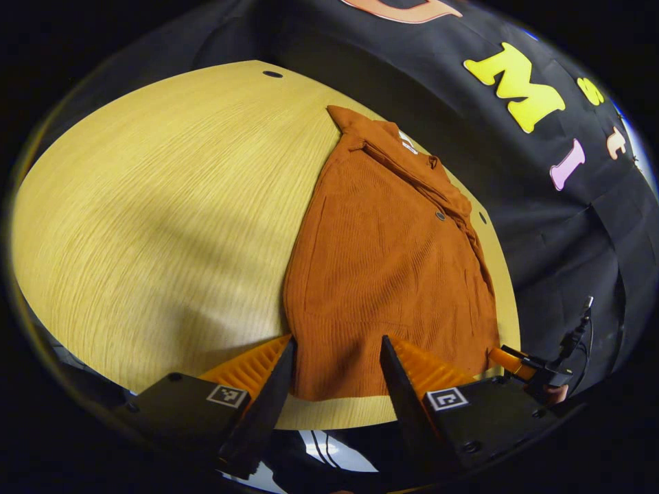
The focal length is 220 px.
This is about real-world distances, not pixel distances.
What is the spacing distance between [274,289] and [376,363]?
0.11m

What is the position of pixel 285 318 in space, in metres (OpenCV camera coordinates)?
(-0.033, 0.060, 0.154)

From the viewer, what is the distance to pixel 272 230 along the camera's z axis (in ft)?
0.59

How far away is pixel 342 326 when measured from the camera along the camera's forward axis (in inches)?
6.45

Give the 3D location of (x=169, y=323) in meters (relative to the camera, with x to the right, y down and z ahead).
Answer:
(-0.105, 0.055, 0.106)

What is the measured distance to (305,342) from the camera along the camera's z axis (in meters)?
0.14

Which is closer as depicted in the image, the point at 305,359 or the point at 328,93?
the point at 305,359

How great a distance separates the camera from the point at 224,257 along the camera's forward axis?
0.15 metres

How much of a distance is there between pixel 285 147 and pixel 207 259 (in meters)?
0.18

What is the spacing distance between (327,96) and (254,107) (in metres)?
0.25

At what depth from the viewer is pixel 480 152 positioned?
0.51 meters

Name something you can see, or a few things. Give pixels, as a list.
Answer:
- yellow wooden table (149, 206)
- orange ribbed garment (382, 275)

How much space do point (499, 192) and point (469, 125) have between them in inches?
13.91

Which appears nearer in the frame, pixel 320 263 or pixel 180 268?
pixel 180 268

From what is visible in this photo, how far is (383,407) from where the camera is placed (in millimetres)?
151

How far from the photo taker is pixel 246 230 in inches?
6.62

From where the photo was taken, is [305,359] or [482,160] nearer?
[305,359]

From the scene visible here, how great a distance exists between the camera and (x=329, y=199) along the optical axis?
22.8cm
